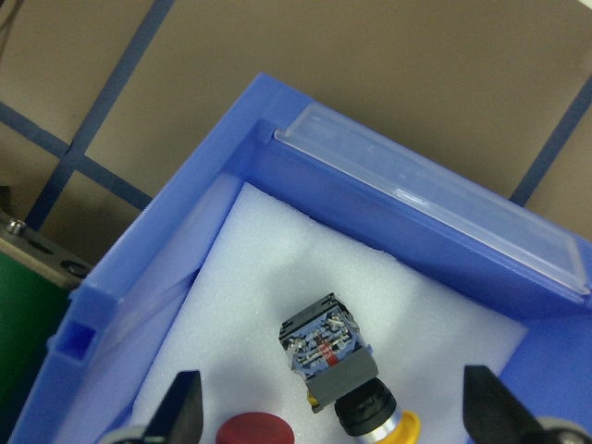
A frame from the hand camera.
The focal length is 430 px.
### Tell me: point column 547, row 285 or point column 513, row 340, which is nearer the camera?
point column 547, row 285

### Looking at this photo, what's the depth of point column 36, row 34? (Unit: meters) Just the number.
0.252

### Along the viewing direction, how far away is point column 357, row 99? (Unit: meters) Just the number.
0.259

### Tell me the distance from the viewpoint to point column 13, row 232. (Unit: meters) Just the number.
0.194

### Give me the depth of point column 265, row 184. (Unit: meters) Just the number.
0.231

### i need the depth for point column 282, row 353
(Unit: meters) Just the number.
0.238

